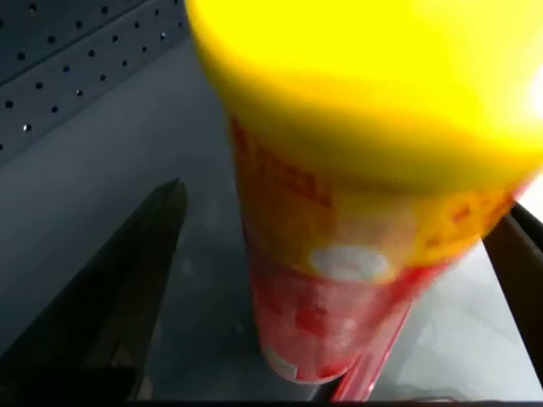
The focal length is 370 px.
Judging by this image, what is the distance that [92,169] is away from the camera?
315mm

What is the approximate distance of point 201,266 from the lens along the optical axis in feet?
0.864

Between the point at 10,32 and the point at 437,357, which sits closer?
the point at 437,357

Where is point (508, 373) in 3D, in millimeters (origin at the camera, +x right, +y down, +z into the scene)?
(152, 109, 225)

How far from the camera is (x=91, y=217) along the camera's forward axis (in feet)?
0.951

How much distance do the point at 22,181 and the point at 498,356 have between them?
1.220ft

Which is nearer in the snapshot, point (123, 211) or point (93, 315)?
point (93, 315)

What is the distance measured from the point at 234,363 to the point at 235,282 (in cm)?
5.2

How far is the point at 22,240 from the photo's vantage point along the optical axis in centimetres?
28.1

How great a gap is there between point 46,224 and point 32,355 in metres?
0.249

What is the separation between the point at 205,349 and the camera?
0.759 feet

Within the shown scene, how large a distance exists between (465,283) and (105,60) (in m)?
0.354

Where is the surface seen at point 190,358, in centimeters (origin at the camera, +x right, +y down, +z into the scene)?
(-4.9, 9.5, 22.9)

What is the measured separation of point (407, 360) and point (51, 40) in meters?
0.355

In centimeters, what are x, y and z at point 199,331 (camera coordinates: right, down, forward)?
(-4.5, 8.1, 23.8)

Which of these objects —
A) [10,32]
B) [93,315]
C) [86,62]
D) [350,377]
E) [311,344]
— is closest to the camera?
[93,315]

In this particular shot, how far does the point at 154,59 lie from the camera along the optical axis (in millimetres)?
392

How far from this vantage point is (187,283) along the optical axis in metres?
0.257

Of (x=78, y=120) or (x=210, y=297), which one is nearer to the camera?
(x=210, y=297)

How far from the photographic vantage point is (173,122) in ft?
1.127

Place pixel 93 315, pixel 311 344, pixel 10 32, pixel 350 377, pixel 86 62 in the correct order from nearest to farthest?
pixel 93 315
pixel 311 344
pixel 350 377
pixel 10 32
pixel 86 62

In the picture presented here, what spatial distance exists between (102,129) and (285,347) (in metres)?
0.268

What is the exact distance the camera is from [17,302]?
0.255 meters
